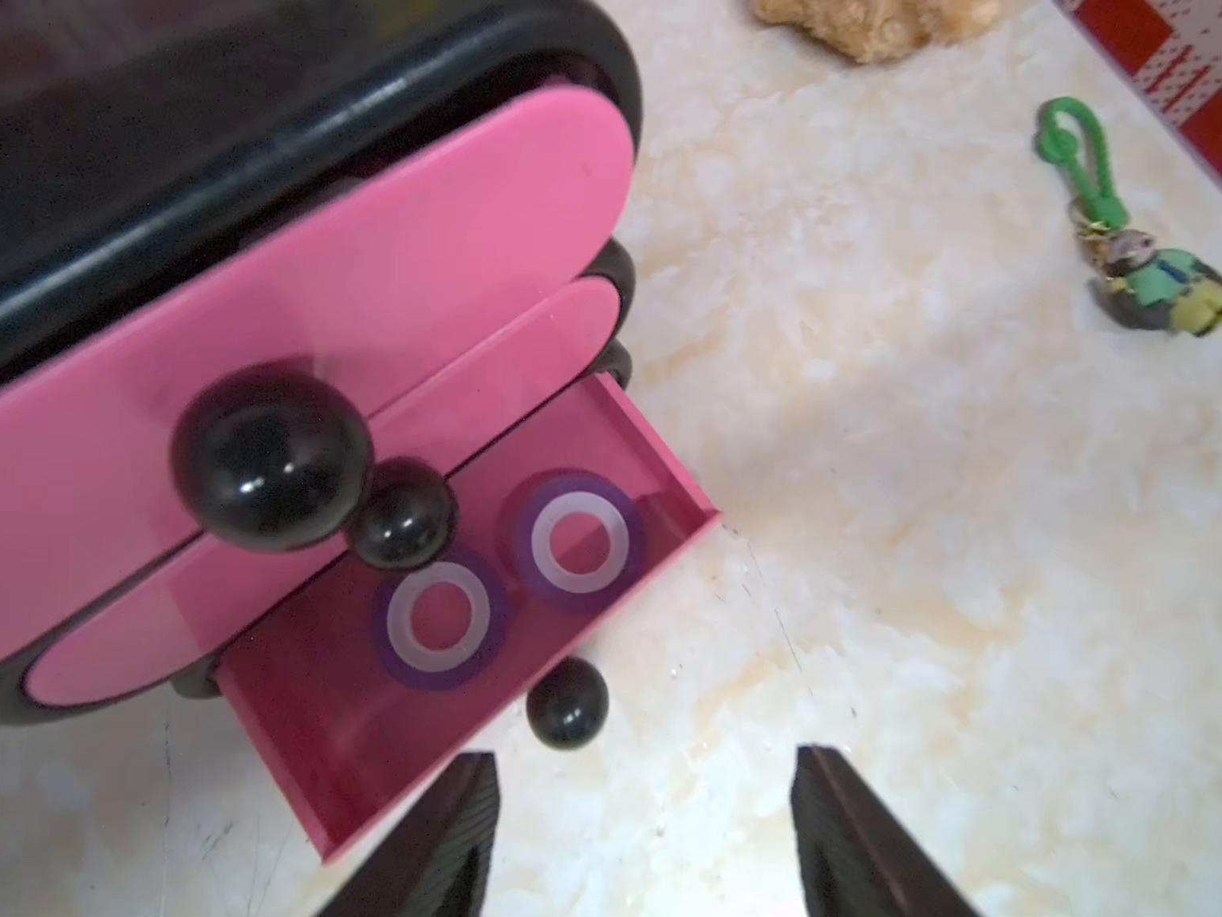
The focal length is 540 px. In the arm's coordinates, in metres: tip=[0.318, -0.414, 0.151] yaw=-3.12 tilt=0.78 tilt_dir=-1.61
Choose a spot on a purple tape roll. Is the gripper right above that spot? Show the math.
Purple tape roll: at (430, 669)
Where the gripper would land: (622, 707)
Gap right in the image ≈ -0.076 m
Gap up in the image ≈ 0.015 m
Image right, in the arm's axes = (cos(yaw), sin(yaw)) = (cos(-3.12), sin(-3.12)) = (-1.000, -0.022)
Image up, in the arm's axes = (-sin(yaw), cos(yaw)) = (0.022, -1.000)
Move = gap right × image right + gap up × image up = -0.076 × (-1.000, -0.022) + 0.015 × (0.022, -1.000) = (0.076, -0.013) m
Target = tip + move = (0.318, -0.414) + (0.076, -0.013) = (0.394, -0.427) m
Length of the move = √(0.076² + (-0.013)²) = 0.077 m
Lined up (within 0.02 m)? 0.077 ≥ 0.02, so no
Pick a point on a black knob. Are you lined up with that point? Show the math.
Black knob: at (270, 440)
Where the gripper would land: (622, 707)
Gap right in the image ≈ -0.059 m
Gap up in the image ≈ 0.049 m
Image right, in the arm's axes = (cos(yaw), sin(yaw)) = (cos(-3.12), sin(-3.12)) = (-1.000, -0.022)
Image up, in the arm's axes = (-sin(yaw), cos(yaw)) = (0.022, -1.000)
Move = gap right × image right + gap up × image up = -0.059 × (-1.000, -0.022) + 0.049 × (0.022, -1.000) = (0.060, -0.048) m
Target = tip + move = (0.318, -0.414) + (0.060, -0.048) = (0.378, -0.462) m
Length of the move = √(0.060² + (-0.048)²) = 0.077 m
Lined up (within 0.02 m)? 0.077 ≥ 0.02, so no
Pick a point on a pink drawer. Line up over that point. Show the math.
Pink drawer: at (356, 700)
Where the gripper would land: (622, 707)
Gap right in the image ≈ -0.104 m
Gap up in the image ≈ 0.004 m
Image right, in the arm's axes = (cos(yaw), sin(yaw)) = (cos(-3.12), sin(-3.12)) = (-1.000, -0.022)
Image up, in the arm's axes = (-sin(yaw), cos(yaw)) = (0.022, -1.000)
Move = gap right × image right + gap up × image up = -0.104 × (-1.000, -0.022) + 0.004 × (0.022, -1.000) = (0.104, -0.002) m
Target = tip + move = (0.318, -0.414) + (0.104, -0.002) = (0.422, -0.416) m
Length of the move = √(0.104² + (-0.002)²) = 0.104 m
Already lined up (within 0.02 m)? 0.104 ≥ 0.02, so no
